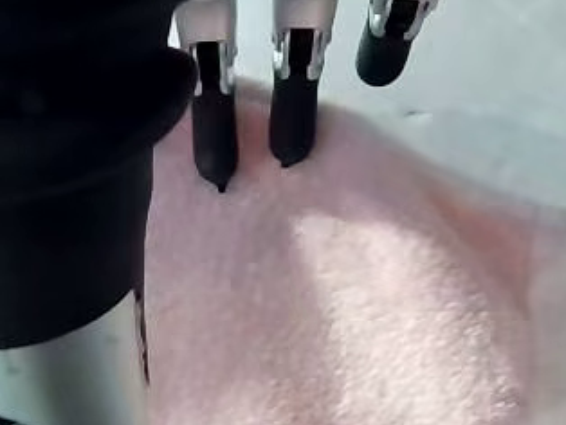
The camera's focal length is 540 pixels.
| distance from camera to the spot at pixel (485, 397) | 17 cm |
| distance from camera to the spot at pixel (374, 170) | 17 cm |
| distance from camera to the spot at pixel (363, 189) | 17 cm |
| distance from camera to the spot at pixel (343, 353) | 16 cm |
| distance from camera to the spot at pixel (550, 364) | 17 cm |
